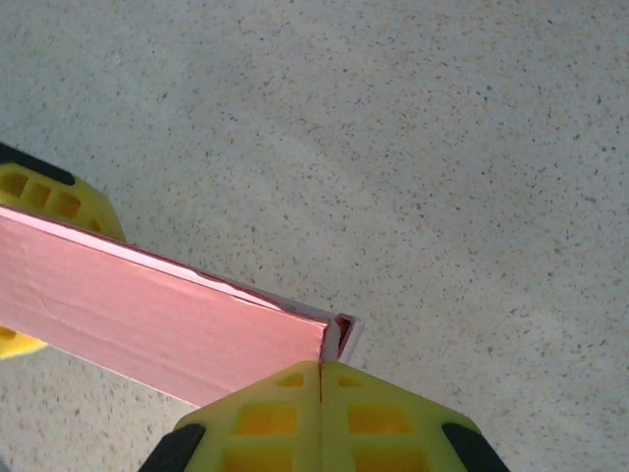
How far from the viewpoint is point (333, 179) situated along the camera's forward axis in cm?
29.1

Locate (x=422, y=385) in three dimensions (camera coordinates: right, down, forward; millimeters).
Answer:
(74, 102, 267)

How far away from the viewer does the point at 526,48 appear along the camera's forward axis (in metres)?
0.29

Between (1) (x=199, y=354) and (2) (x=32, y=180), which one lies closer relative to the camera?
(1) (x=199, y=354)

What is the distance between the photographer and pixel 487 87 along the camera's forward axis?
28.8 centimetres

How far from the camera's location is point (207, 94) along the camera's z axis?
0.31m

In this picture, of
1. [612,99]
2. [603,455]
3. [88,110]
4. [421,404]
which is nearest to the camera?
[421,404]

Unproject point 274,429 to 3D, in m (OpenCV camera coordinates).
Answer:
(-0.008, 0.036, 0.072)

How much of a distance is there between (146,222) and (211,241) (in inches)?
2.20

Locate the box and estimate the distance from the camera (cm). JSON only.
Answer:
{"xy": [157, 315], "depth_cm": 12.2}

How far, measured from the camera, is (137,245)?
301mm

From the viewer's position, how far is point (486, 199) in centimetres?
27.8

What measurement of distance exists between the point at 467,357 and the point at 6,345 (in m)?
0.26

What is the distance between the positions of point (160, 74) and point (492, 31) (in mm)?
268

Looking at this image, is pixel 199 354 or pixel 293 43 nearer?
pixel 199 354

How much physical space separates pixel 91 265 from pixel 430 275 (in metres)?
0.22

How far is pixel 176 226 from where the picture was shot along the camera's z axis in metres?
0.30

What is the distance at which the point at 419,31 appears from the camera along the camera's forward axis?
29.9 cm
